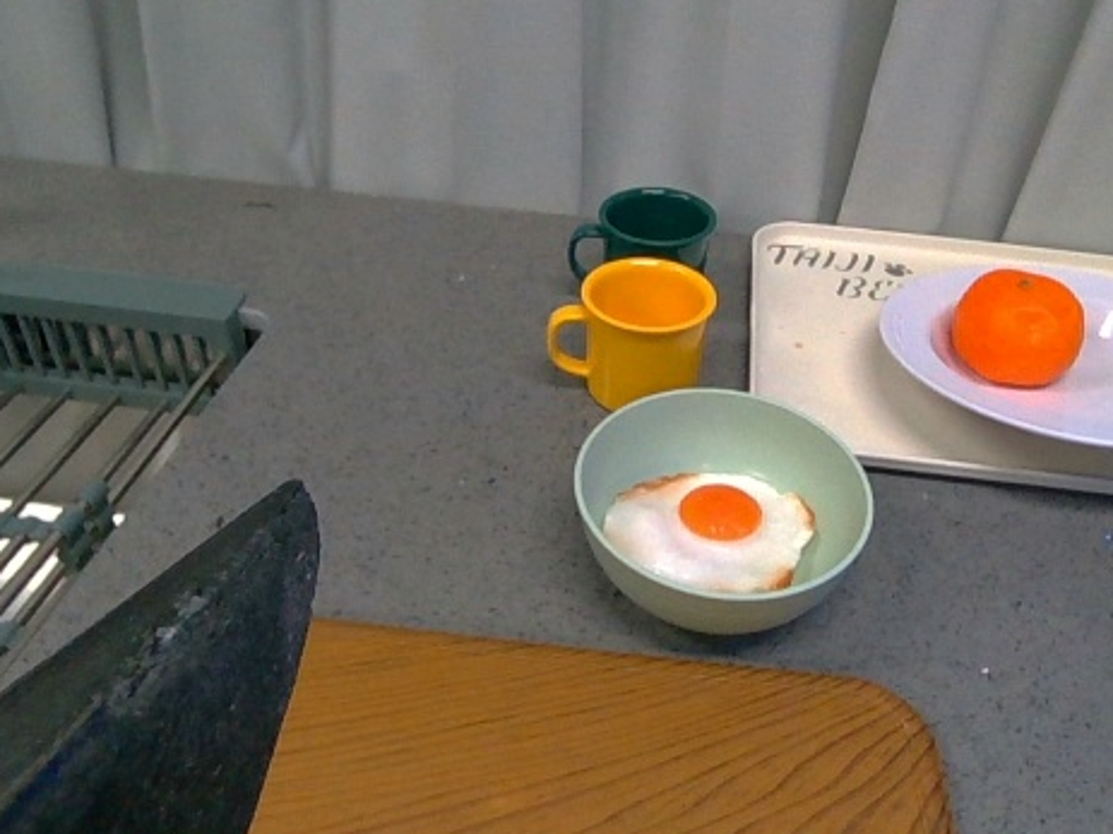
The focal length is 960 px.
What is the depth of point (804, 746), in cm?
37.2
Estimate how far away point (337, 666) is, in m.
0.392
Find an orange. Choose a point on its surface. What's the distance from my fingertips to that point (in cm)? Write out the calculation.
Where the fingertips would meet: at (718, 517), depth ≈ 10.2 cm
Orange: at (1015, 330), depth ≈ 55.0 cm
Forward = object depth - fingertip depth = 55.0 - 10.2 = 44.8 cm
Right of the fingertips ≈ 21.7 cm
Down from the fingertips ≈ -2.6 cm
Distance = √(forward² + right² + down²) = √(44.8² + 21.7² + (-2.6)²) = 49.8 cm
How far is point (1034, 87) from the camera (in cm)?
68.0
